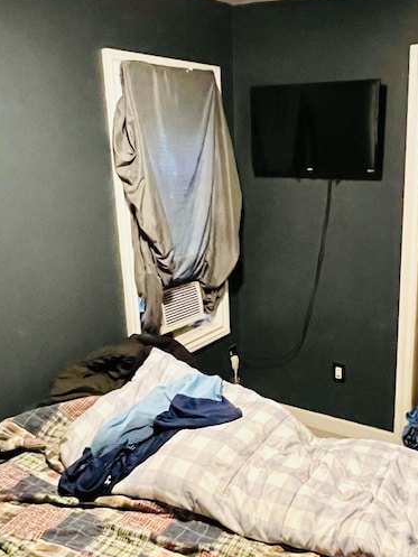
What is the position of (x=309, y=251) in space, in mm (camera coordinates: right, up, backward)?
(581, 150, -3224)

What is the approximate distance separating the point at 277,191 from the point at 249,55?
75cm

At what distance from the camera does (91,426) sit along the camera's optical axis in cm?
200

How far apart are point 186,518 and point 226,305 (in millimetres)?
1921

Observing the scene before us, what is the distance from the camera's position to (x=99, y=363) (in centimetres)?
250

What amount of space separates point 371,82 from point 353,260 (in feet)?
2.97

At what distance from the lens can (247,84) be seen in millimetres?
3283

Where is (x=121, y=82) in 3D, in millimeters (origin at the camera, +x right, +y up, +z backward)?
(-376, 856, -2630)

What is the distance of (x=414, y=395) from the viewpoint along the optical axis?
3.06 m

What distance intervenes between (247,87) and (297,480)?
2.38 m

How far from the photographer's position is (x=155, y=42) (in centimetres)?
280

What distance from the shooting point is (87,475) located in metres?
1.77

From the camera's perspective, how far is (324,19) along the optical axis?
295 centimetres

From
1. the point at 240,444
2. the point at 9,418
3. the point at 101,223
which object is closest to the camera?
the point at 240,444

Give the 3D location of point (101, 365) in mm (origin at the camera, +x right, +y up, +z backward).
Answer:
(-464, -386, -2501)

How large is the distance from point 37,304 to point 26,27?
105cm

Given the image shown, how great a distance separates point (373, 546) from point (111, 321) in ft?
5.72

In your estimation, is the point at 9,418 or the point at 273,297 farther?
the point at 273,297

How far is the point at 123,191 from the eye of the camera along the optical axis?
2703mm

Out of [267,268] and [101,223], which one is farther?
[267,268]

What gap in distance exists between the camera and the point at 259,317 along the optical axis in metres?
3.50

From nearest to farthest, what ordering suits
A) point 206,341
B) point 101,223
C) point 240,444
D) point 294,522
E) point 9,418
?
point 294,522, point 240,444, point 9,418, point 101,223, point 206,341

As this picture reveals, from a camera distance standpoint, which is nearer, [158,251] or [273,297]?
[158,251]
